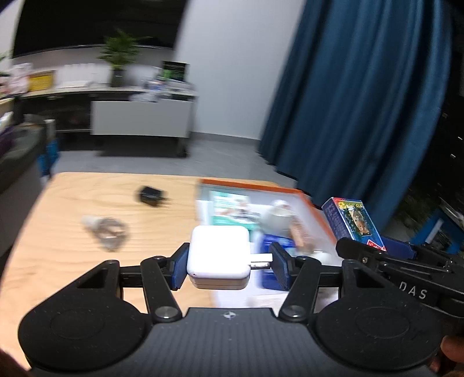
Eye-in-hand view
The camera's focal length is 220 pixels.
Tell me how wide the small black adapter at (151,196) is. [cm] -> 3.6 cm.
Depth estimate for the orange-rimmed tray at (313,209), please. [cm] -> 43.7 cm.
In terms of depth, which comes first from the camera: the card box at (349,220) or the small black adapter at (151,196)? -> The card box.
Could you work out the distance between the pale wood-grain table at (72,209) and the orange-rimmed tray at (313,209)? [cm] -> 48.1 cm.
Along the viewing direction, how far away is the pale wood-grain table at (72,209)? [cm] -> 32.2 cm.
